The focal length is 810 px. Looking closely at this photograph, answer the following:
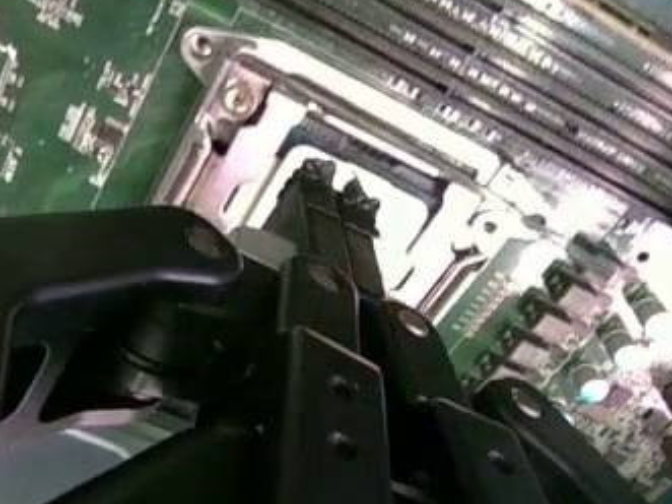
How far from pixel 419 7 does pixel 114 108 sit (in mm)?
73

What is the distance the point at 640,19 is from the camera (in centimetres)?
18.4

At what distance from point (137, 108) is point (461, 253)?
0.089 meters

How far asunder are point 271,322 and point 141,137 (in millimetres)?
100

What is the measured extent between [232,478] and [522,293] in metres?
0.155

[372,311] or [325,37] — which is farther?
[325,37]

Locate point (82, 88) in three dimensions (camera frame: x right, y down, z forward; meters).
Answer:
(-0.060, -0.038, 0.185)

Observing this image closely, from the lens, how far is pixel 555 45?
18.5 cm

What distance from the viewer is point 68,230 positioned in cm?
9.8

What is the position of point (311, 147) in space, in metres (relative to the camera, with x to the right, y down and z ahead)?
(-0.006, -0.024, 0.189)

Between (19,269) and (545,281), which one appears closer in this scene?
(19,269)

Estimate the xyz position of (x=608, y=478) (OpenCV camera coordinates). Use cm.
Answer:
(3.6, 3.0, 11.1)

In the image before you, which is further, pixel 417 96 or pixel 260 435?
pixel 417 96

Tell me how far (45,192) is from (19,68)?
3.2cm

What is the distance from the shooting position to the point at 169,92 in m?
0.187

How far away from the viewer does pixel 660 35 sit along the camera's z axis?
18.6 cm

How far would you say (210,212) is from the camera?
0.646 feet

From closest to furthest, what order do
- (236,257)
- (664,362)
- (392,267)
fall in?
(236,257) < (392,267) < (664,362)

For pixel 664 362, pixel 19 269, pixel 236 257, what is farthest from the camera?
pixel 664 362

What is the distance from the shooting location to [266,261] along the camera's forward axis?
0.128m

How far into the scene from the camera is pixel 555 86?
0.624ft

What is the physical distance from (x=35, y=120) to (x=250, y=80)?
54 mm

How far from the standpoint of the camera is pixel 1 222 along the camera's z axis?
0.301 ft
